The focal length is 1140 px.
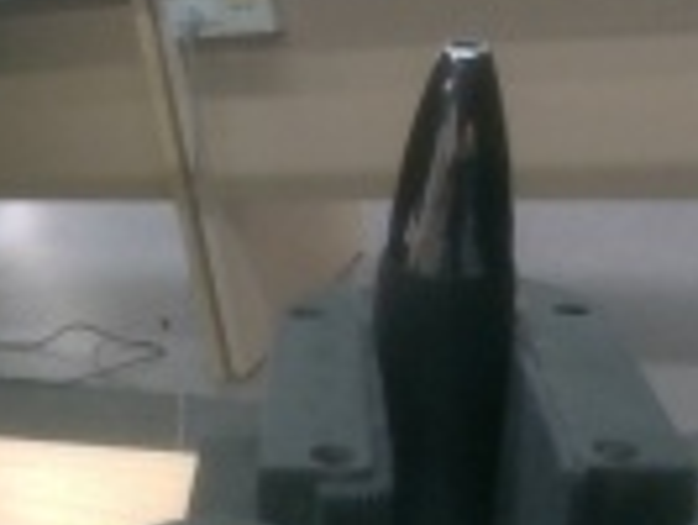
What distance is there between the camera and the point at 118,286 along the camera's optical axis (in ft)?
7.704

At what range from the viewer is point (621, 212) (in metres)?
2.366

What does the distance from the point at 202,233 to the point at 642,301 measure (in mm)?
781

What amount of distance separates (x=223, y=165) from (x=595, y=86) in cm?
57.3

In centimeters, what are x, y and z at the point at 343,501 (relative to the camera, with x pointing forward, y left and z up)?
(7.3, 0.0, -1.5)

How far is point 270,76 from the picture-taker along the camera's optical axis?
1645 millimetres

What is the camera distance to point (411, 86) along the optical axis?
62.12 inches

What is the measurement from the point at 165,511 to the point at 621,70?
1.135 m

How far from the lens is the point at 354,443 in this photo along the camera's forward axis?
78 mm

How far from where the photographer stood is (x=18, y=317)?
227.9 centimetres

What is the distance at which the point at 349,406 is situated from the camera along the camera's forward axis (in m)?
0.083

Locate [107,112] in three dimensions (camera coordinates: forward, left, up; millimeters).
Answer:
(1766, 373, 230)

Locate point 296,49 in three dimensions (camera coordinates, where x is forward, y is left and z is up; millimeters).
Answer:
(1612, 74, 297)

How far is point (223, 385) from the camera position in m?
1.906

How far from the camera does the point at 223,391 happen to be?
74.55 inches
